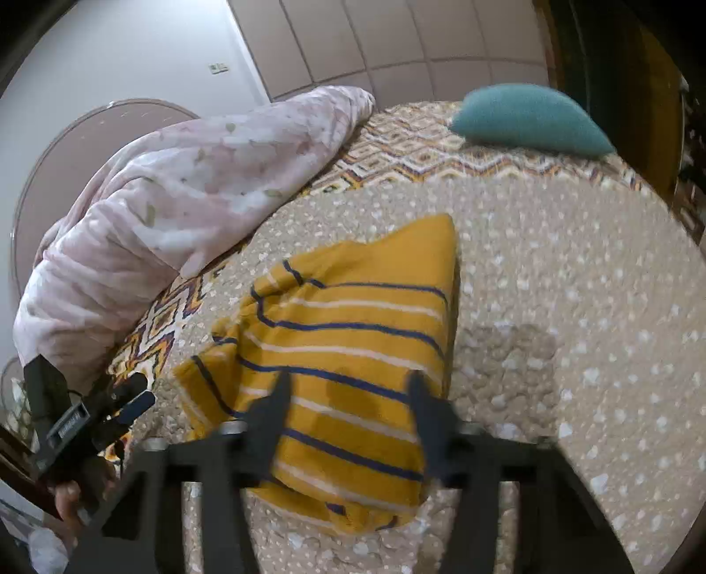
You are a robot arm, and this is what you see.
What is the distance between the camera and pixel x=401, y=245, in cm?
about 24.4cm
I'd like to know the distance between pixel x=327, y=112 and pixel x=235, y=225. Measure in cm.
about 47.8cm
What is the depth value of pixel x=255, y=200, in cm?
about 50.9cm
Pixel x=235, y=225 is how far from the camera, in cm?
about 47.2cm
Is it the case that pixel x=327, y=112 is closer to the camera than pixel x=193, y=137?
no
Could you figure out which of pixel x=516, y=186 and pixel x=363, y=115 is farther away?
pixel x=363, y=115
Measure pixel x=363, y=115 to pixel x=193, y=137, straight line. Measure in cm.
about 72.5cm
